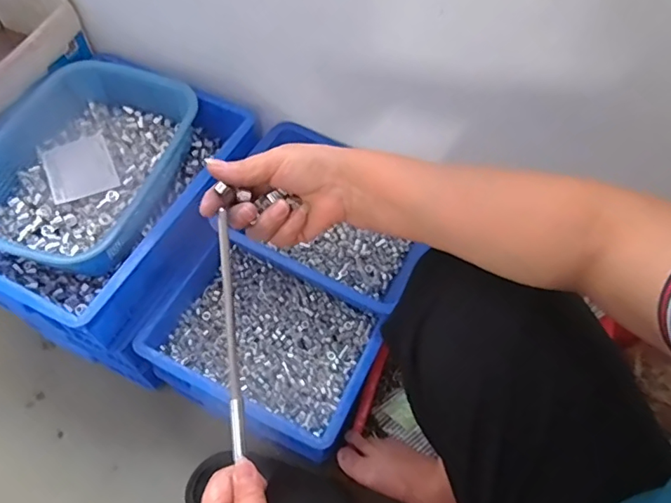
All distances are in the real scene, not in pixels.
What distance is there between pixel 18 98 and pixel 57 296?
29.7 cm

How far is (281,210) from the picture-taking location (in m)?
0.42

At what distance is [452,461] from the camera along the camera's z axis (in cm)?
47.8

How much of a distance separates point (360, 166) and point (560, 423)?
249 mm

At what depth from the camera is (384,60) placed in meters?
0.67

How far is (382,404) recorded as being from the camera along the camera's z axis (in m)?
0.77

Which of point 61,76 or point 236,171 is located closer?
point 236,171

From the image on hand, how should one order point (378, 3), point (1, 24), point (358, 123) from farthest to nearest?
point (1, 24), point (358, 123), point (378, 3)

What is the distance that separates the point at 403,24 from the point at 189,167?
0.40 m

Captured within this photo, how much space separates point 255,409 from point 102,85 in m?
0.56

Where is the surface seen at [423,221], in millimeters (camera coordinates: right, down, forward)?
(70, -24, 410)

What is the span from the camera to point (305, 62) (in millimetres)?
720

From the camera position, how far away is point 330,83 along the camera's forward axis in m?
0.73

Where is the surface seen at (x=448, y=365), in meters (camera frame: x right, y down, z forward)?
(0.094, 0.095, 0.430)

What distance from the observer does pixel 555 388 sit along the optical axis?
38.8 cm

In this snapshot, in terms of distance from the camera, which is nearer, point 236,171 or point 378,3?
point 236,171

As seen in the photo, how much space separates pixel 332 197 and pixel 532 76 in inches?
13.06

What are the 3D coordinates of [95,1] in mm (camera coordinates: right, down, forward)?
(-369, -385, 798)

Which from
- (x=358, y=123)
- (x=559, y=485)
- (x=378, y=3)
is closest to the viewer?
(x=559, y=485)

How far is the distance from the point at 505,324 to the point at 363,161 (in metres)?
0.17

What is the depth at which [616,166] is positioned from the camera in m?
0.64

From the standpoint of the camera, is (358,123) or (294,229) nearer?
(294,229)

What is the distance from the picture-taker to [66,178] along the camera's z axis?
0.74 meters
